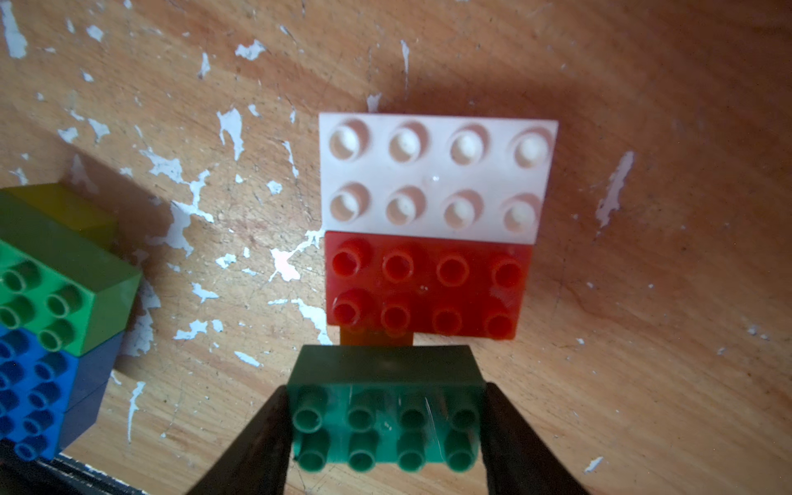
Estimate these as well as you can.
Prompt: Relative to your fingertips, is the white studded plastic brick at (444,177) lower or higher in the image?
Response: higher

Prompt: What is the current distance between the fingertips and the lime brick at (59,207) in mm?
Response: 163

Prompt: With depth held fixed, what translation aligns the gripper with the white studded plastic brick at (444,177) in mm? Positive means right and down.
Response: +15, -67

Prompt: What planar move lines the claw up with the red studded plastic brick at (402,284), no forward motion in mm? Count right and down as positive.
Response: +4, -37

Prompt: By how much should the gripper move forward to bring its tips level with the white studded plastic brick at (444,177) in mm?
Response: 17

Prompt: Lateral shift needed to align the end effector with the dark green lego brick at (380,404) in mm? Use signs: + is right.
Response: -3

